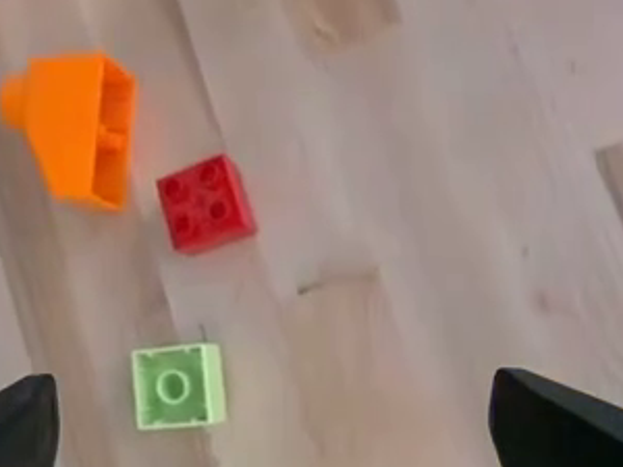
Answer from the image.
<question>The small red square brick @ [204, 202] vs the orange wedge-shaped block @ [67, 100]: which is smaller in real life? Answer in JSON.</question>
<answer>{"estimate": "small red square brick"}</answer>
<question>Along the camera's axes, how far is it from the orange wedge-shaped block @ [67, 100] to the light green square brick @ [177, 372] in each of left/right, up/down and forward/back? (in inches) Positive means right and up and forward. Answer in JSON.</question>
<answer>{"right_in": 1.9, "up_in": -4.5, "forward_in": -0.7}</answer>
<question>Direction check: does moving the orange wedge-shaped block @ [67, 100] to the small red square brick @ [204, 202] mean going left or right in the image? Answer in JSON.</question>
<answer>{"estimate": "right"}</answer>
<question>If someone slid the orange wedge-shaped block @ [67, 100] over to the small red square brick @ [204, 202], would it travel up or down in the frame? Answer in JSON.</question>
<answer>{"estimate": "down"}</answer>
